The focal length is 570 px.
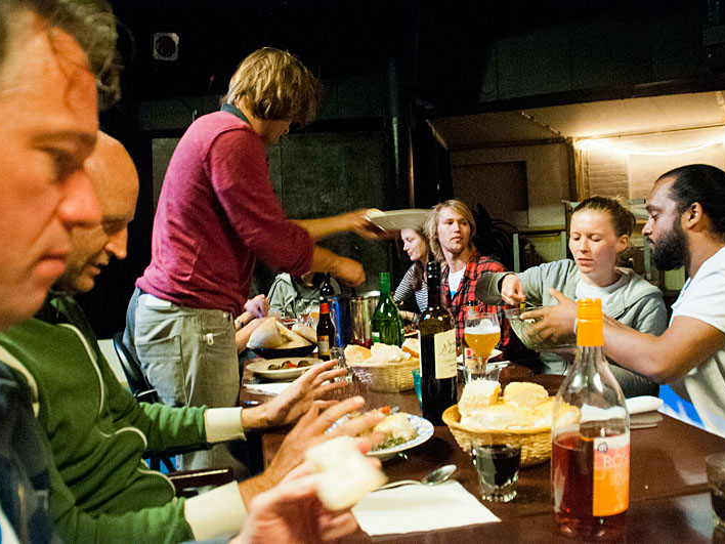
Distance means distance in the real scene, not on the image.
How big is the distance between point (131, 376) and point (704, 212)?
7.20 ft

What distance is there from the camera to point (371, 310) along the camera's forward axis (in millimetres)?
2470

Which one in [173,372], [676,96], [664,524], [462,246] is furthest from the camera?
[676,96]

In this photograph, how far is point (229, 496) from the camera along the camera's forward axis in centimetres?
99

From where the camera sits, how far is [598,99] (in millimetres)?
6530

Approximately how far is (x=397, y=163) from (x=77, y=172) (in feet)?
20.6

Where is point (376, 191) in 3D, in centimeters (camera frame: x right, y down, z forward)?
(17, -98, 693)

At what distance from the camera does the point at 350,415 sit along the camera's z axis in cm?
131

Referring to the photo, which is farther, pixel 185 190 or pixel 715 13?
pixel 715 13

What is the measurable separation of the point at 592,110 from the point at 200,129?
7994 mm

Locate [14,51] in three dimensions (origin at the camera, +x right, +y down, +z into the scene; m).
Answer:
(-0.27, -0.17, 0.44)

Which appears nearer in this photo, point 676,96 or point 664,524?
point 664,524

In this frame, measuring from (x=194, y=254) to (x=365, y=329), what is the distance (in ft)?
2.61

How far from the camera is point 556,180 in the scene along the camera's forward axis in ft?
36.7

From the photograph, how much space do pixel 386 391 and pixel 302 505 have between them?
1.13 meters

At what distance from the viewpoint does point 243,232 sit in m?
2.00

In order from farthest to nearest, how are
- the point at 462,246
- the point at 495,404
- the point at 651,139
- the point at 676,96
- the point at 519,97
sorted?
the point at 651,139
the point at 676,96
the point at 519,97
the point at 462,246
the point at 495,404

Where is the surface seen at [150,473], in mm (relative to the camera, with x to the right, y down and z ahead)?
(-433, 411, 1162)

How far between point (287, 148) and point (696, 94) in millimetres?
5659

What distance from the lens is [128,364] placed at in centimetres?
230

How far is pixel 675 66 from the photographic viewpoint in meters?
5.98

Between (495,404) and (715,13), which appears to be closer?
(495,404)

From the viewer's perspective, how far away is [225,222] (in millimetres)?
2055
